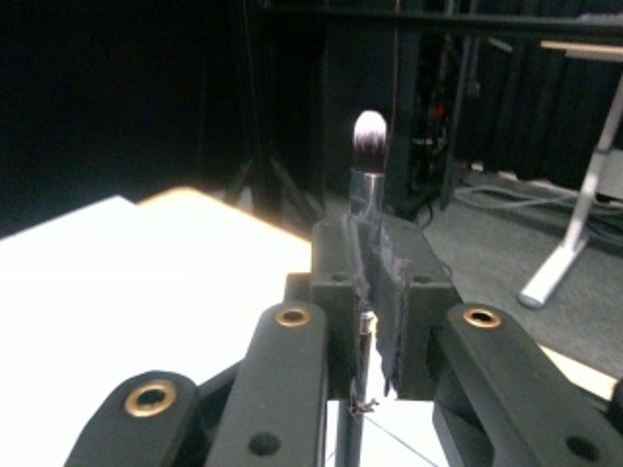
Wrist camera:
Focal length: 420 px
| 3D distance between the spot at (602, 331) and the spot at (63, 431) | 1.36 metres |
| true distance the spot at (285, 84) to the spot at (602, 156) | 1.03 metres |
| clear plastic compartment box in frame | false |
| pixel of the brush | (366, 135) |
